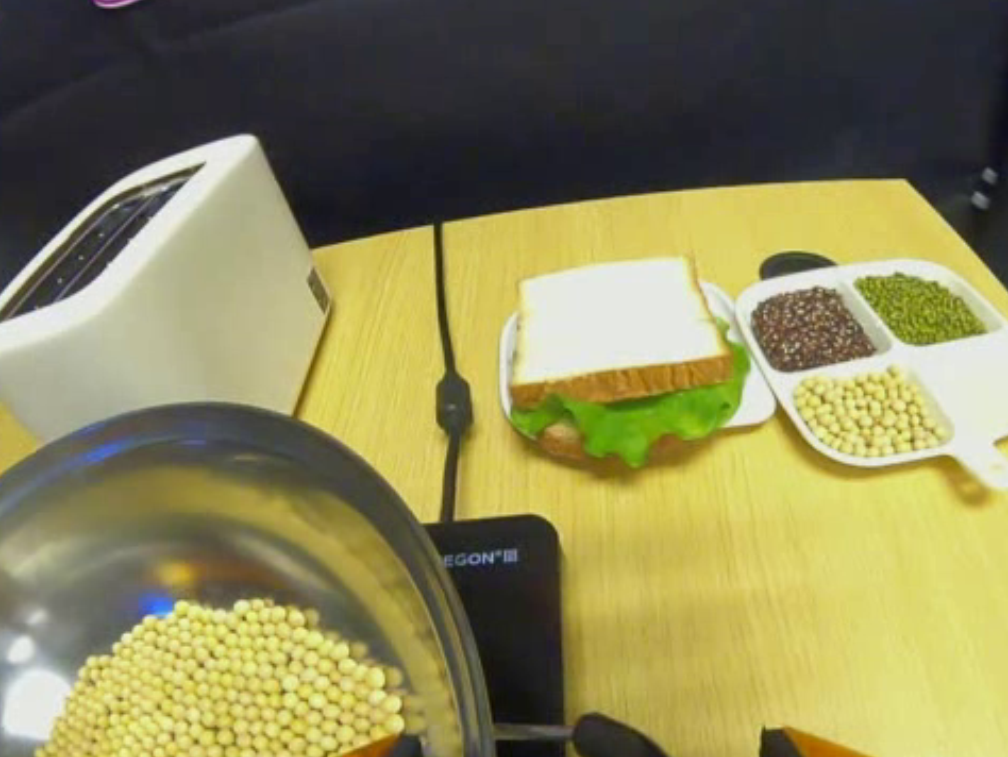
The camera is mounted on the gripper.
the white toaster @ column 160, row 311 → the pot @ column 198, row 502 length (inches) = 4.9
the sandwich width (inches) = 4.6
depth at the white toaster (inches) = 11.0
